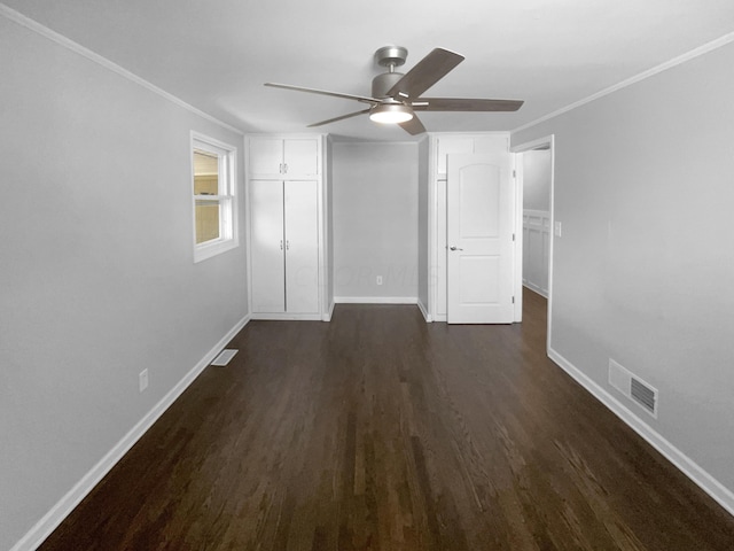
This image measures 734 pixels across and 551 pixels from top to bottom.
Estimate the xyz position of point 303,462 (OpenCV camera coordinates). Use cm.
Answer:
(-35, 102, 271)

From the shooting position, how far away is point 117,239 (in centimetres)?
277

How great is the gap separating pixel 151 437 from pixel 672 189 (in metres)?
3.30

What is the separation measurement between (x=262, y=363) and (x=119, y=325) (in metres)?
1.73

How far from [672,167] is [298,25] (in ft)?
6.90

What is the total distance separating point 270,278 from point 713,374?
446 centimetres

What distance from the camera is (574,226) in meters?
3.93

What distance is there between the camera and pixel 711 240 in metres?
2.43

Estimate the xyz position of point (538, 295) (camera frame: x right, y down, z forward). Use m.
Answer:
(2.52, 0.29, 7.31)

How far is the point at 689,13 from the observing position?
200 centimetres

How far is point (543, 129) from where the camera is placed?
453 cm

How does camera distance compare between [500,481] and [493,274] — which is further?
[493,274]

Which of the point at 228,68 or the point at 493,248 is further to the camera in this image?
the point at 493,248

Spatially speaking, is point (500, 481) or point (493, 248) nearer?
point (500, 481)

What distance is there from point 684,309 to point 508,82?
5.46 ft

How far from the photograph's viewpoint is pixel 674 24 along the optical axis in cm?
213

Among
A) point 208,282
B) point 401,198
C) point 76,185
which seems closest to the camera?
point 76,185

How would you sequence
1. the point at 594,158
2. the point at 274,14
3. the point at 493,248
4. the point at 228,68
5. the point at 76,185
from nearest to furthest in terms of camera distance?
the point at 274,14, the point at 76,185, the point at 228,68, the point at 594,158, the point at 493,248

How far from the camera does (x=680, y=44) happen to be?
239cm

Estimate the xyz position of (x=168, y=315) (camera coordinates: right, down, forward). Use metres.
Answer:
(-1.39, 0.28, 3.49)

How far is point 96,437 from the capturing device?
2.53 meters

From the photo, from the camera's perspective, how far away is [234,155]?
208 inches

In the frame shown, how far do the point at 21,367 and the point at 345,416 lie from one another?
1887 mm
